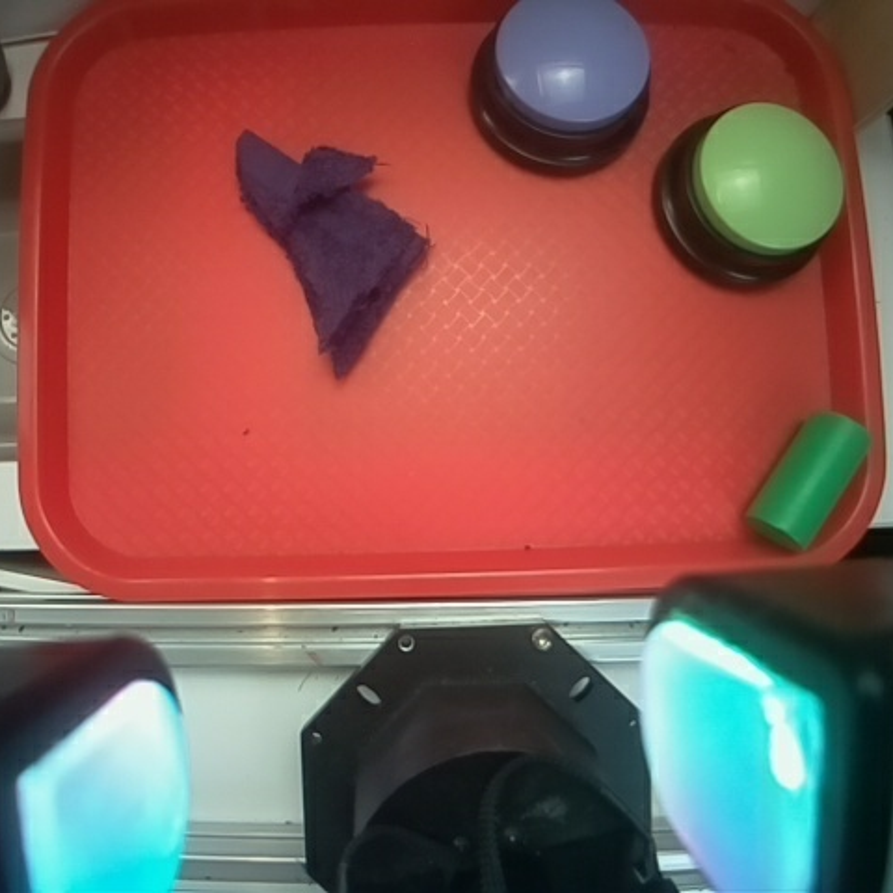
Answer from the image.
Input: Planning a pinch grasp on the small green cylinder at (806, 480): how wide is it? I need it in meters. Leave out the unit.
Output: 0.033
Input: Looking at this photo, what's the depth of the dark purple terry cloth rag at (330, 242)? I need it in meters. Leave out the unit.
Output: 0.280
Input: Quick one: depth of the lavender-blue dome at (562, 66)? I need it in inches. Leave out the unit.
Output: 10.7
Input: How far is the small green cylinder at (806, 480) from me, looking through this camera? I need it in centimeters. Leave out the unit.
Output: 27.5
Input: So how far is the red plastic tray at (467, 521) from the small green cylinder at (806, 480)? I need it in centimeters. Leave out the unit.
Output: 15.7
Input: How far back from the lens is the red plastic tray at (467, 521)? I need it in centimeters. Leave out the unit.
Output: 29.0
